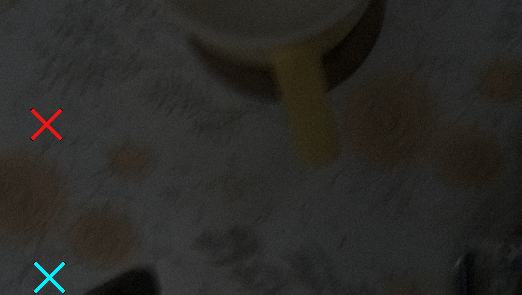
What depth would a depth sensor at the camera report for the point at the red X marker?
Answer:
0.305m
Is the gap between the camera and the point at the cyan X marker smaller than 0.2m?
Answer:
no
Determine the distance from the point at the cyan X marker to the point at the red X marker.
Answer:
0.071m
